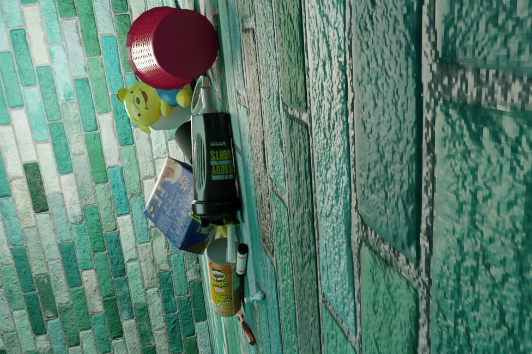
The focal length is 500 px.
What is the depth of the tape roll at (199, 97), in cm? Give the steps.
Opposite edges: (201, 75), (201, 113)
Actual size parallel to the image plane ≈ 9.2 cm
Size in the image = 113 - 75 = 38 px
Distance = focal length · actual size / size in the image = 500 · 9.2 / 38 = 121.1 cm
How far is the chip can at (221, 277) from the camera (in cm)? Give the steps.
Opposite edges: (220, 237), (228, 316)
Actual size parallel to the image plane ≈ 18.2 cm
Size in the image = √((228 - 220)² + (316 - 237)²) = 79 px
Distance = focal length · actual size / size in the image = 500 · 18.2 / 79 = 115.2 cm
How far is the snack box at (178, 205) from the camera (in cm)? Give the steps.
Opposite edges: (191, 166), (162, 233)
Actual size parallel to the image plane ≈ 16.5 cm
Size in the image = √((191 - 162)² + (233 - 166)²) = 73 px
Distance = focal length · actual size / size in the image = 500 · 16.5 / 73 = 113.0 cm
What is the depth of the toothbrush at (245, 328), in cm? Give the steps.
Opposite edges: (238, 312), (253, 345)
Actual size parallel to the image plane ≈ 8.5 cm
Size in the image = √((253 - 238)² + (345 - 312)²) = 36 px
Distance = focal length · actual size / size in the image = 500 · 8.5 / 36 = 118.1 cm
